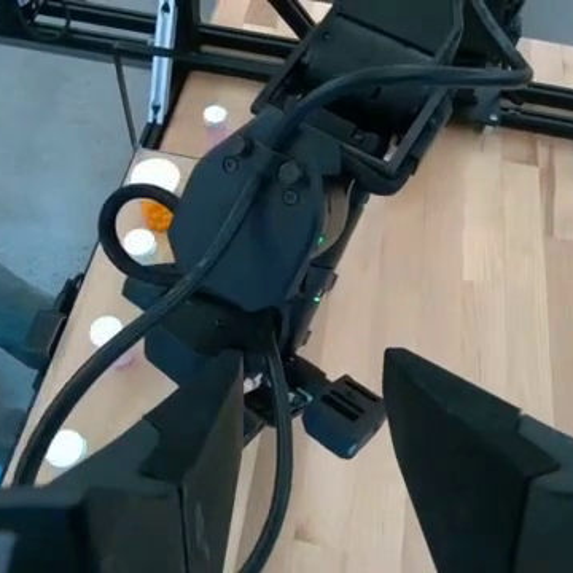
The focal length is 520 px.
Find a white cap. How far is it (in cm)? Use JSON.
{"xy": [66, 452], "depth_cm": 37.1}
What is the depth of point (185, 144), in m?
0.65
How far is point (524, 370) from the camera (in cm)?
53.0
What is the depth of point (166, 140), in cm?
65.2
